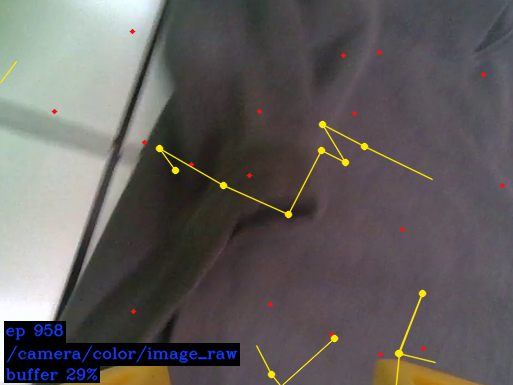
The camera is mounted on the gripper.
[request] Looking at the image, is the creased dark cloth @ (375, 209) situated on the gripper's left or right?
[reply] Right.
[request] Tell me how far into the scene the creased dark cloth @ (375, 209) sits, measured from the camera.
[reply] About 21.1 centimetres.
